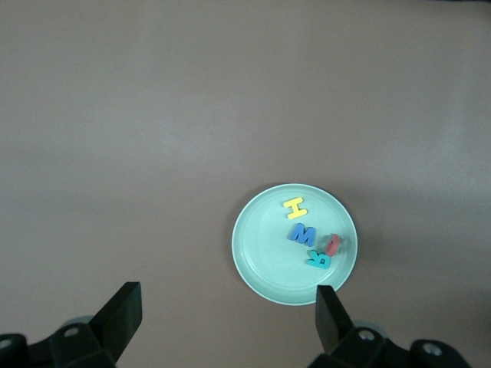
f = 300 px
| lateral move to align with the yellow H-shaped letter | 3.3in right |
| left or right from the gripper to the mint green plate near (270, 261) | right |
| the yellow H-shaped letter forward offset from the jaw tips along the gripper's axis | 12.9in |
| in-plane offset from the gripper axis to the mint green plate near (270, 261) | 1.9in right / 3.6in down |
